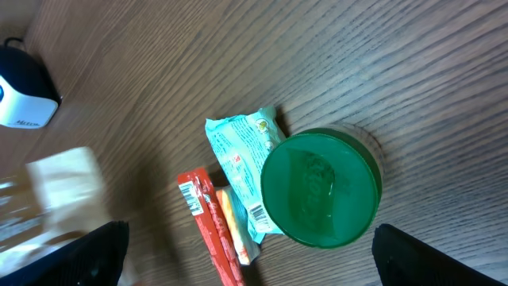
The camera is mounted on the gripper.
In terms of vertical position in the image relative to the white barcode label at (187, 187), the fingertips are further down.
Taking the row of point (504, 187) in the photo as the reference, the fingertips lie below it.
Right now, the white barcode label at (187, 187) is 165 mm from the gripper tips.
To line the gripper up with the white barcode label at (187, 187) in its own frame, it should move 62 mm left and 72 mm down.
